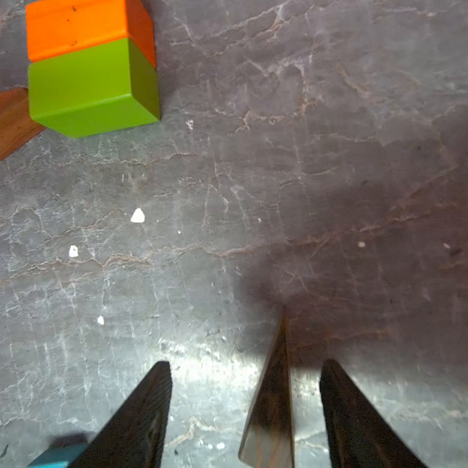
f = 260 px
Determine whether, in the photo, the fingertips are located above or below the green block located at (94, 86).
The fingertips appear below the green block located at (94, 86) in the photo.
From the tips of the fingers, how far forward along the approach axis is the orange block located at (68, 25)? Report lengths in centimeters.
10.3 cm in the pointing direction.
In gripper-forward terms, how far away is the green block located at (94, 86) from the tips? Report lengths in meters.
Still 0.085 m.
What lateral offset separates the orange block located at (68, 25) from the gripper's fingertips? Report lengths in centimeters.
Around 9.2 cm to the left.
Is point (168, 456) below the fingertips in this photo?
Yes.
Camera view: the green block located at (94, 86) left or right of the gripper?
Left, I think.
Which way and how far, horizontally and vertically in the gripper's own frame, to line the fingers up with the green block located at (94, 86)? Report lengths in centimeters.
Shift 7.6 cm to the left and 8.9 cm up.
